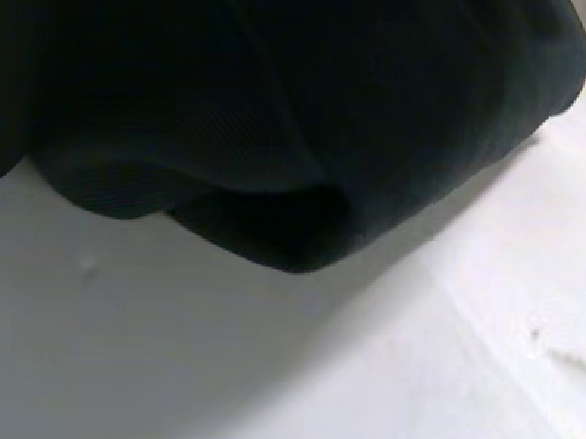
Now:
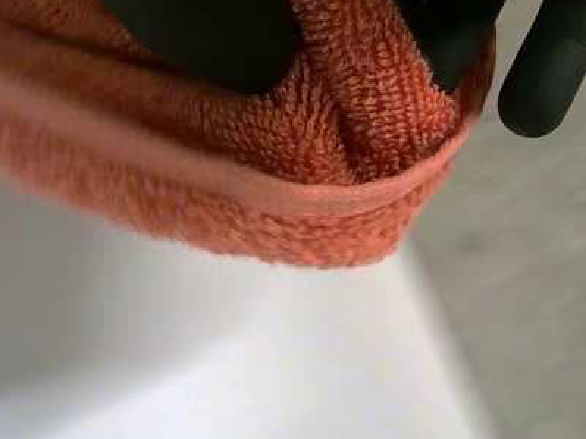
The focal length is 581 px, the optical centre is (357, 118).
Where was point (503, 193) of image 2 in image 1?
out of view
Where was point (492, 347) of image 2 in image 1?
out of view
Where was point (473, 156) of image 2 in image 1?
out of view
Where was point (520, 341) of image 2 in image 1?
out of view
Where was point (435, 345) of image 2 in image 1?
out of view
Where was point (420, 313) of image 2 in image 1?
out of view
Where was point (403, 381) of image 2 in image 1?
out of view
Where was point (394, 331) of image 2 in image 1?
out of view
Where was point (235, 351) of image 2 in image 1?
out of view
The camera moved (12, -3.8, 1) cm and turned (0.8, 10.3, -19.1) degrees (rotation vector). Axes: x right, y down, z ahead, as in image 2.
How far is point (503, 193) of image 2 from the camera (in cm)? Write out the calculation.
Match in image 1: out of view, so can't triangulate
Estimated depth ≈ 60.6 cm
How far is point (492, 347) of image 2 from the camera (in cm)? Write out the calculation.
Match in image 1: out of view, so can't triangulate
Estimated depth ≈ 59.4 cm
